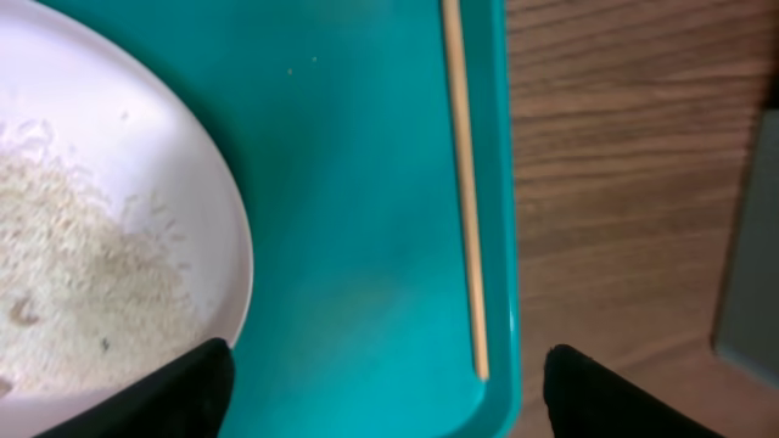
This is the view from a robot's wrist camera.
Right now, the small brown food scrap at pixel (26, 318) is seven inches from the gripper tips.
